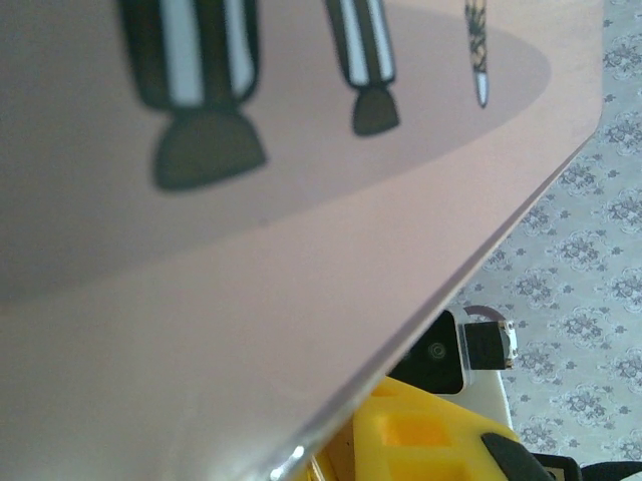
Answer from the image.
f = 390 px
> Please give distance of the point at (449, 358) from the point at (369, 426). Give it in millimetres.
124 mm
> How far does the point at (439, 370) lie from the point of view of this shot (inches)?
7.0 in
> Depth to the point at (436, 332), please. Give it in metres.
0.174 m
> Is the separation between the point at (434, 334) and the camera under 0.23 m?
yes
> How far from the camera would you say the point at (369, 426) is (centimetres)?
6.5 cm
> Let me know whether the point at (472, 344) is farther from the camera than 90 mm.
yes
